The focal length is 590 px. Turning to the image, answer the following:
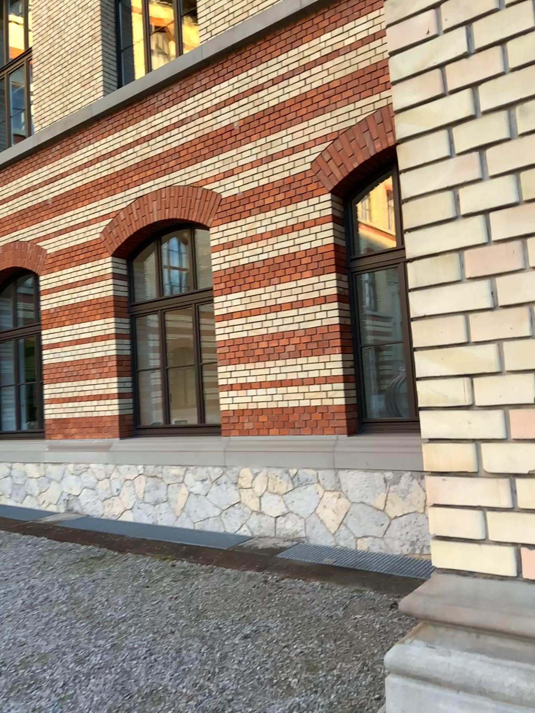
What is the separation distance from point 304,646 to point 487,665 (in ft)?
8.32

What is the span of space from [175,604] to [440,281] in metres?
3.63

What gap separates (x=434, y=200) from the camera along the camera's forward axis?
52.2 inches

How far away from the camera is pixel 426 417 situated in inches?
51.7

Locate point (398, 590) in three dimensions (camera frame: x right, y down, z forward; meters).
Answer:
(0.93, 1.69, 4.14)

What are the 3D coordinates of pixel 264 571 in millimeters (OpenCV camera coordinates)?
(-13, 1780, 4727)

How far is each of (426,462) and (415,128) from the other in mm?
763

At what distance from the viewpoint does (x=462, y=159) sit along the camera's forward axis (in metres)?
1.29

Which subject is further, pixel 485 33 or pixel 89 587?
pixel 89 587

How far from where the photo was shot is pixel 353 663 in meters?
3.19

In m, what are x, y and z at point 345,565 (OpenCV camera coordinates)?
(0.60, 1.63, 4.44)

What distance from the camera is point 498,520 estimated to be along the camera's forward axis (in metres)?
1.23

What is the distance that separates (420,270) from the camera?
1.35 m

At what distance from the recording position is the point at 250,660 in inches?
130

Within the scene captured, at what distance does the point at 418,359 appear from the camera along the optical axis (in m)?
1.33

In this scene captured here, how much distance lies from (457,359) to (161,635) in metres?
3.18

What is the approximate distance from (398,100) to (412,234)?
0.33 m

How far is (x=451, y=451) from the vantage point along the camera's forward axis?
1.28 meters

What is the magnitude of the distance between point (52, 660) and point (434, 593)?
2.97 metres
